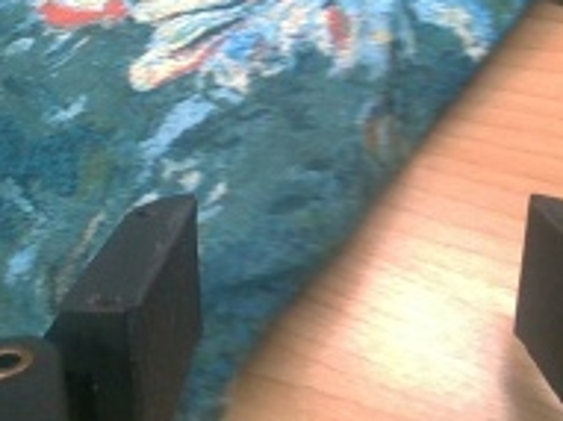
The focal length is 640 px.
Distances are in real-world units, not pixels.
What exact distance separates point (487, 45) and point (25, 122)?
11.5 centimetres

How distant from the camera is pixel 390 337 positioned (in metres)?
0.124

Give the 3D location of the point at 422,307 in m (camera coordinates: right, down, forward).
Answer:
(0.028, 0.019, 0.125)

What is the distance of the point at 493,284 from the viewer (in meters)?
0.124

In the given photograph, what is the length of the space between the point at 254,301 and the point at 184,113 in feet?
0.167

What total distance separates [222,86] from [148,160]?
0.99 inches

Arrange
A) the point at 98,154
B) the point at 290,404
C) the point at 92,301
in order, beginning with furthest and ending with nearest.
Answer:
the point at 98,154, the point at 290,404, the point at 92,301

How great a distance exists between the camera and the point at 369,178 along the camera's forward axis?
0.135m

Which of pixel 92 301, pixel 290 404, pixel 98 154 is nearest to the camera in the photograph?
pixel 92 301

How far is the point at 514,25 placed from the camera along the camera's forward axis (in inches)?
6.05

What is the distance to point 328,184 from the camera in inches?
5.21

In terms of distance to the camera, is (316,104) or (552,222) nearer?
(552,222)

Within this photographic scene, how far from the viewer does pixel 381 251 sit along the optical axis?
0.133 metres

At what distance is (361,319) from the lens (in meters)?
0.127

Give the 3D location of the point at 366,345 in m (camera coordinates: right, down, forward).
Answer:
(0.017, 0.026, 0.124)

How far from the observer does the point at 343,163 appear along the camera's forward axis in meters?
0.134

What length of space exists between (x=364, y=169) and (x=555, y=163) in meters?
0.040

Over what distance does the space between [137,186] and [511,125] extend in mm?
83

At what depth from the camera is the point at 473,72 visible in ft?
0.477

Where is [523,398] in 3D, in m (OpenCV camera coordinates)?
(0.043, 0.034, 0.112)

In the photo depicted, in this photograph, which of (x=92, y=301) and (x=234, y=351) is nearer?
(x=92, y=301)

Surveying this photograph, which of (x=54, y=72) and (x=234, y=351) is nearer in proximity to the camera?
(x=234, y=351)
